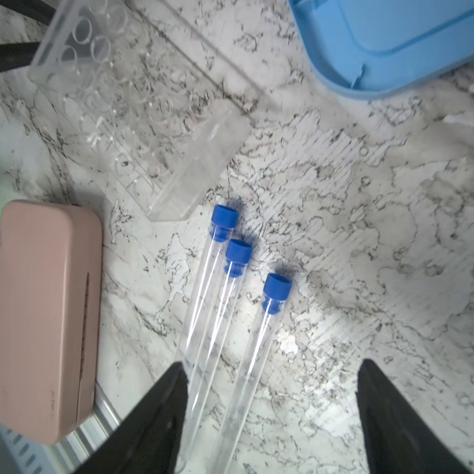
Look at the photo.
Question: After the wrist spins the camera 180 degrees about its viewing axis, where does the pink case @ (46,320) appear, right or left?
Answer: right

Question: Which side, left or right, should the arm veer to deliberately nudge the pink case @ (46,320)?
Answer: left

